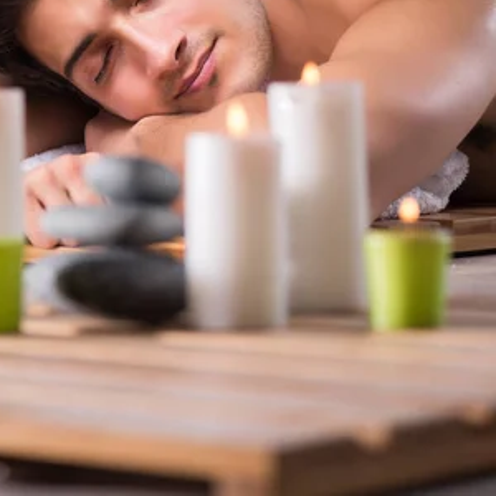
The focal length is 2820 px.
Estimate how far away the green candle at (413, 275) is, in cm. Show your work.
Edges: (409, 221), (409, 329)
True size ~ 6.5 cm
Size in pixels = 329 - 221 = 108 px
Depth = focal length * true size / size in pixels = 2820 * 6.5 / 108 = 169.7 cm
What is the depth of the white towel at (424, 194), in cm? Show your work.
Edges: (23, 172), (464, 181)
True size ~ 36.9 cm
Size in pixels = sqrt((464 - 23)**2 + (181 - 172)**2) = 441 px
Depth = focal length * true size / size in pixels = 2820 * 36.9 / 441 = 236.0 cm
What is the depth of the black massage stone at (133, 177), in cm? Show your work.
Edges: (86, 178), (180, 182)
True size ~ 6.1 cm
Size in pixels = sqrt((180 - 86)**2 + (182 - 178)**2) = 94 px
Depth = focal length * true size / size in pixels = 2820 * 6.1 / 94 = 183.0 cm
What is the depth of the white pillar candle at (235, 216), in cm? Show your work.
Edges: (233, 102), (239, 329)
True size ~ 13.7 cm
Size in pixels = sqrt((239 - 233)**2 + (329 - 102)**2) = 227 px
Depth = focal length * true size / size in pixels = 2820 * 13.7 / 227 = 170.2 cm
